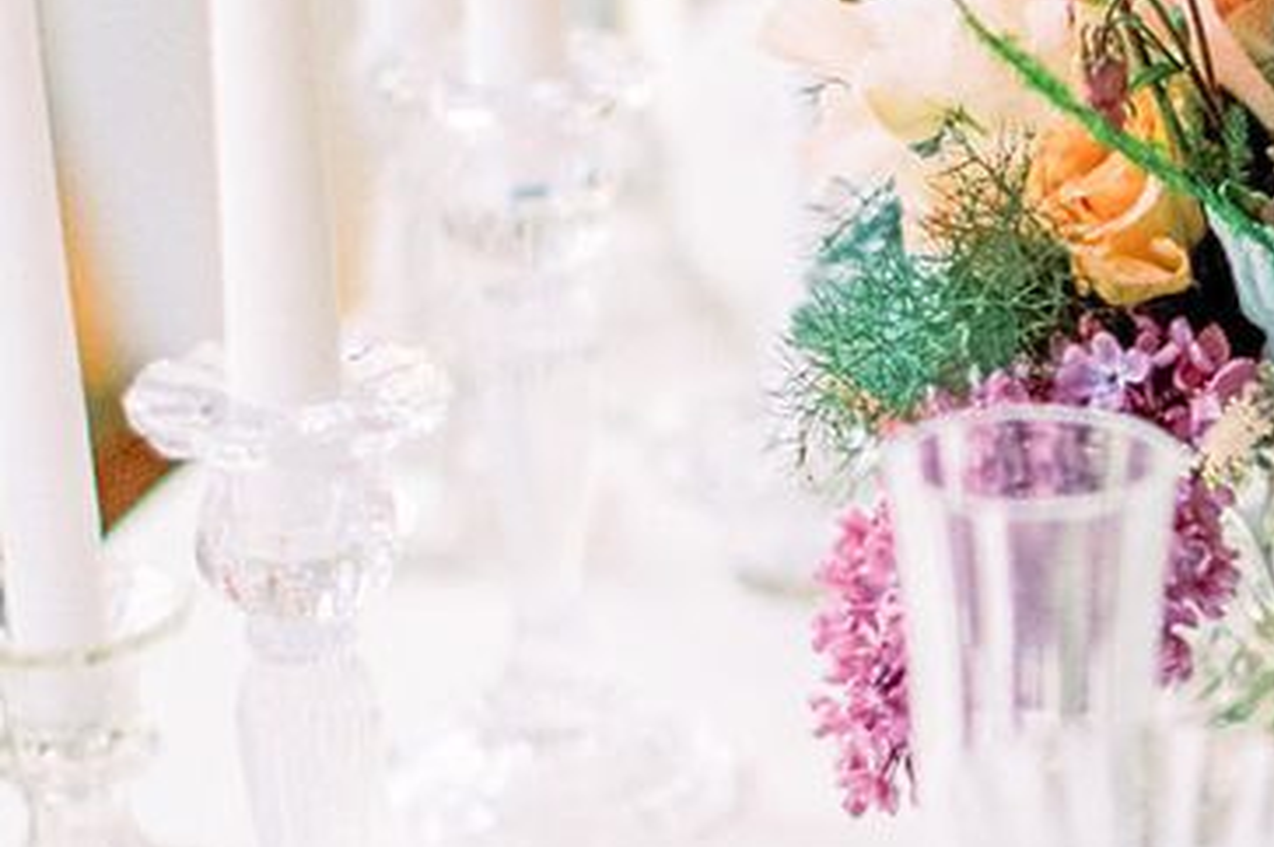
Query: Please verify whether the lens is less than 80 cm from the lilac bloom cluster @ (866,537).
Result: No.
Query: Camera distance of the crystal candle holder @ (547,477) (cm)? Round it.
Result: Looks like 144 cm.
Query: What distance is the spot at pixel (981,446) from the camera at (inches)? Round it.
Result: 47 in, roughly.
